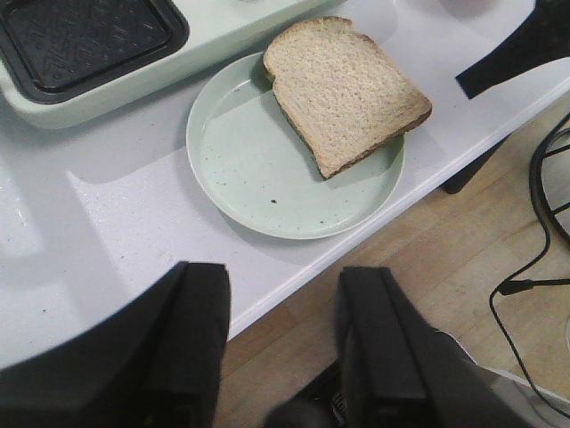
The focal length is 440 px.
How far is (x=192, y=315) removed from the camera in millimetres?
92

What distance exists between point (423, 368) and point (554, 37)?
28.0 cm

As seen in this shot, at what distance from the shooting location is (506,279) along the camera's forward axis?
1205 mm

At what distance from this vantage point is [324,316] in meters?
1.106

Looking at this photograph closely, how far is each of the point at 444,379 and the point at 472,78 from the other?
0.964 ft

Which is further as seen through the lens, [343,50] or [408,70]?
[408,70]

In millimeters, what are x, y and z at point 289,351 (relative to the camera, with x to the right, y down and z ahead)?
(10, 382, 1063)

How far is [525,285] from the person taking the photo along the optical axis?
1.204 meters

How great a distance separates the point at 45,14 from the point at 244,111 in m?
0.174

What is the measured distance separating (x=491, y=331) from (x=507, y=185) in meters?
0.437

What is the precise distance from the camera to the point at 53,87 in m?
0.321

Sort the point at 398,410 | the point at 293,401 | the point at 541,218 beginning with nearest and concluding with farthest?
1. the point at 398,410
2. the point at 293,401
3. the point at 541,218

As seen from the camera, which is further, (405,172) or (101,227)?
(405,172)

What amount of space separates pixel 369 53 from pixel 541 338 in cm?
108.4

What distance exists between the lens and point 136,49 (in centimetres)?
34.4

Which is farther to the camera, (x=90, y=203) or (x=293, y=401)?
(x=293, y=401)

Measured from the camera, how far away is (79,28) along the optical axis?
1.139ft

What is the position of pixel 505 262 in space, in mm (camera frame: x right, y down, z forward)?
(612, 190, 1227)

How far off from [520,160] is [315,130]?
3.941 ft

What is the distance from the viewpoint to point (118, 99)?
343 mm

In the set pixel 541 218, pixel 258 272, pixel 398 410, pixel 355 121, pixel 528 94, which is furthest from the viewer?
pixel 541 218

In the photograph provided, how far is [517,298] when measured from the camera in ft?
3.903

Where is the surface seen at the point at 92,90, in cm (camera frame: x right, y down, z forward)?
(-14.1, -7.5, 32.0)
